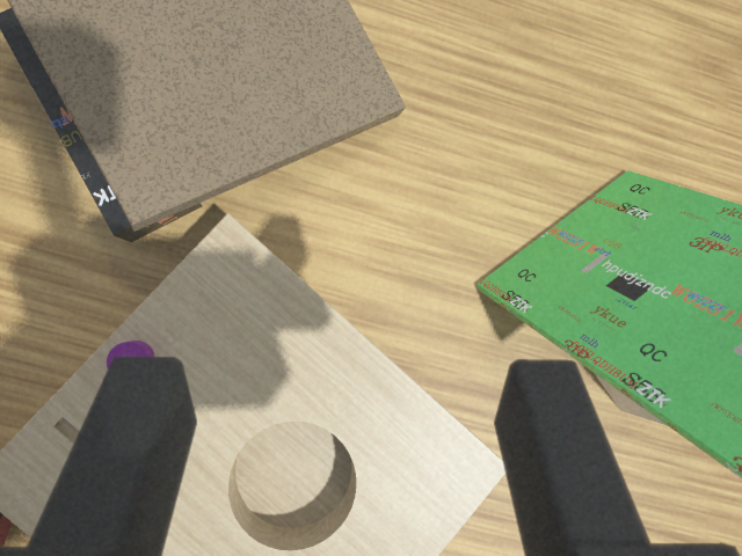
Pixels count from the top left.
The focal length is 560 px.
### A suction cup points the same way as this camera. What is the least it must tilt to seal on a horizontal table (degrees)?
About 7°

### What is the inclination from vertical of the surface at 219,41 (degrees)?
About 77°

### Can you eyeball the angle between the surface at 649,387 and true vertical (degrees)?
About 33°

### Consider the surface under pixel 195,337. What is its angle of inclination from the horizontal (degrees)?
About 0°

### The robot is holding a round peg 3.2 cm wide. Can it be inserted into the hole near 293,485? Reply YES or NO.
YES

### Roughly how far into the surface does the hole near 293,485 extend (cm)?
About 2.4 cm

